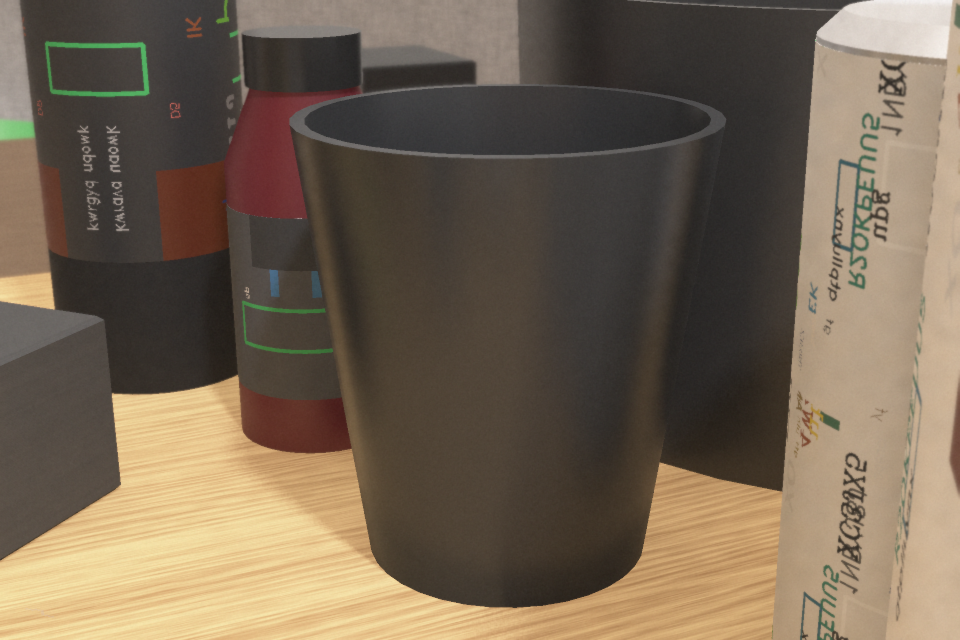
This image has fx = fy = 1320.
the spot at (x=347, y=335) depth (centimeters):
26
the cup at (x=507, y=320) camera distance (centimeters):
24
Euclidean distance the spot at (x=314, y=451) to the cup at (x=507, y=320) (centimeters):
12
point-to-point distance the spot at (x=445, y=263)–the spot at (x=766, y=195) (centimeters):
10
